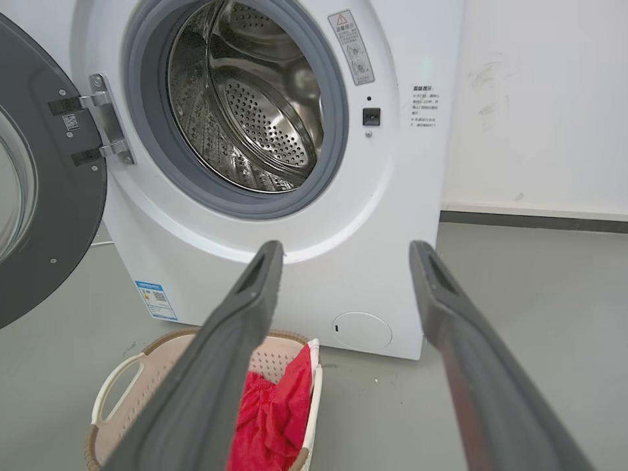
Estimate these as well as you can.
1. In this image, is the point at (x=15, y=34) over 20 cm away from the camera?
Yes
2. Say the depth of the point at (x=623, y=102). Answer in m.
About 0.763 m
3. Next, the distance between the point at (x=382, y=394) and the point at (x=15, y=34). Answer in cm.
About 78.1 cm
